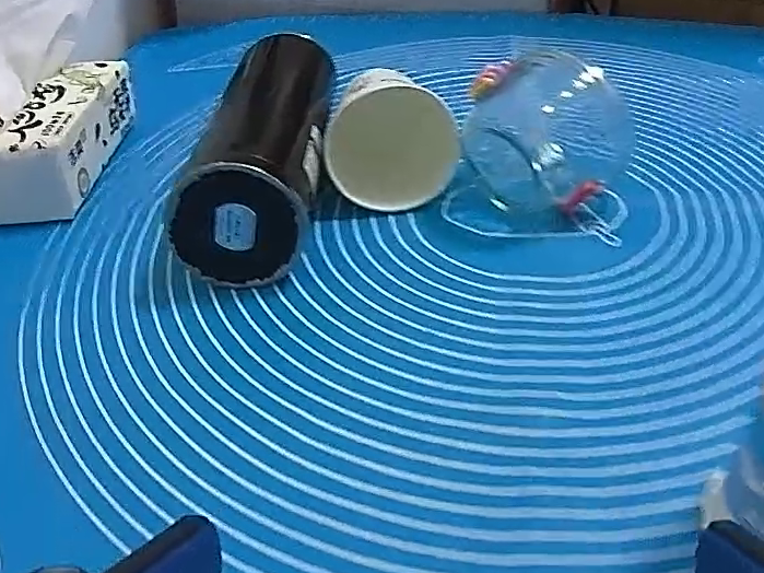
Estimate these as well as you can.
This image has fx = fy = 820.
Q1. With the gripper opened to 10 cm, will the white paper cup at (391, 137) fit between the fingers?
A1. Yep

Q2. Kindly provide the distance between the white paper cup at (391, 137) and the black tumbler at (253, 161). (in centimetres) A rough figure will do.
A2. Roughly 9 cm

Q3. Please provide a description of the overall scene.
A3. Several objects rest on a blue surface decorated with pale curved lines. A dark cylinder, a white cup and a clear rounded object with colourful attachments lie near one another, while a patterned tissue box stands at the left. Dark gripper tips are visible at the lower corners.

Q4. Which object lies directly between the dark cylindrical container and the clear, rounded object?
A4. A white paper cup lies on its side between them.

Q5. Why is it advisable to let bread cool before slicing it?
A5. Cooling allows the crumb to set, so the bread slices cleanly without becoming gummy.

